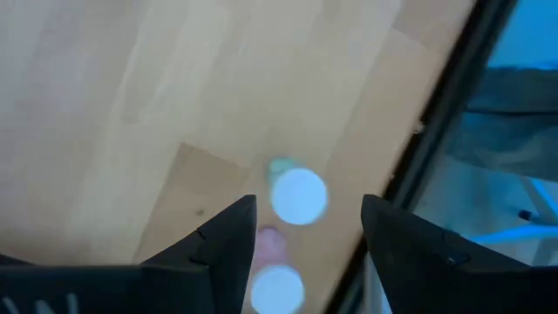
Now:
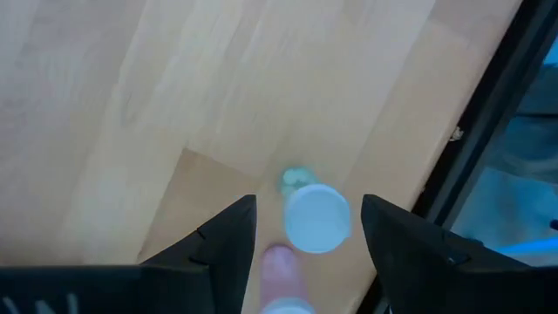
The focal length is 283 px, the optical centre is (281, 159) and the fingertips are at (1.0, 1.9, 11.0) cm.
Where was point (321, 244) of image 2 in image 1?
[304, 217]
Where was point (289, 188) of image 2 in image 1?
[275, 176]
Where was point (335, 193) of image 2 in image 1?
[314, 176]
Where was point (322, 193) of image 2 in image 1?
[301, 173]
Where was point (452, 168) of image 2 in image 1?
[413, 158]
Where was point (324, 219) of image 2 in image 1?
[304, 194]
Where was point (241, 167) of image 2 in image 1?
[232, 158]
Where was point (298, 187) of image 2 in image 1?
[283, 173]
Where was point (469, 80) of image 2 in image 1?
[429, 78]
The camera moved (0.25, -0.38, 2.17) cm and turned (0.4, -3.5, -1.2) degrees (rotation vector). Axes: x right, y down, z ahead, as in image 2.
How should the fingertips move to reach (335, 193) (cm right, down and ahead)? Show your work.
In image 1: (314, 176)
Lens distortion: small
With the camera's turn undone = (314, 176) rotated by (-0.4, 3.5, 1.2) degrees = (331, 179)
Parallax in y = 179 − 193 = -14 px
Pixels from centre = 179 − 159 = 20 px
Depth = (focal length × move down − pixels from centre × move ahead) ÷ parallax = (283 × (-0.38) − 20 × 2.17) ÷ (-14) = (-107.54 − 43.4) ÷ (-14) = -150.94 ÷ (-14) = 10.8 cm
Right of the camera = (x − centre x) × depth ÷ focal length = (335 − 281) × 10.8 ÷ 283 = 2.1 cm
Down from the camera = (y − centre y) × depth ÷ focal length = (193 − 159) × 10.8 ÷ 283 = 1.3 cm
From the fingertips = (right, down, depth) − fingertips = (2.1, 1.3, 10.8) − (1.0, 1.9, 11.0) = (1.1, -0.6, -0.2) cm
Would the fingertips close on that exact spot? yes
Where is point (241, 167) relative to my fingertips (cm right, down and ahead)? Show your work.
In image 1: (232, 158)
Lens distortion: small
With the camera's turn undone = (232, 158) rotated by (-0.4, 3.5, 1.2) degrees = (250, 159)
Parallax in x = 250 − 241 = 9 px, too small to triangulate
Depth by eye ≈ 16.7 cm
Right of the camera = (x − centre x) × depth ÷ focal length = (241 − 281) × 16.7 ÷ 283 = -2.4 cm
Down from the camera = (y − centre y) × depth ÷ focal length = (167 − 159) × 16.7 ÷ 283 = 0.5 cm
From the fingertips = (right, down, depth) − fingertips = (-2.4, 0.5, 16.7) − (1.0, 1.9, 11.0) = (-3.4, -1.4, 5.7) cm
Would the fingertips close on that exact spot? no
